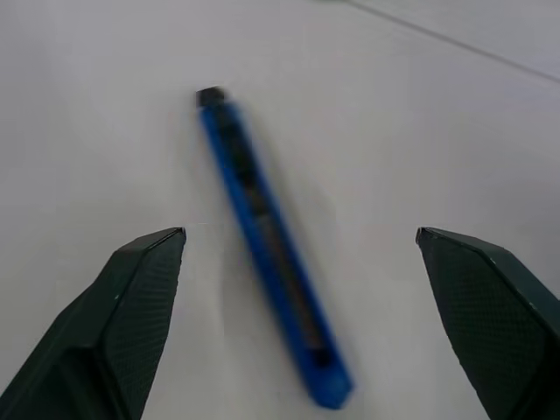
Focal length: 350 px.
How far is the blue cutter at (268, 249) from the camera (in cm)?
13.0
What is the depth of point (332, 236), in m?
0.14
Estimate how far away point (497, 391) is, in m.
0.07
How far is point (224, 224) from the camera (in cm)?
13.3
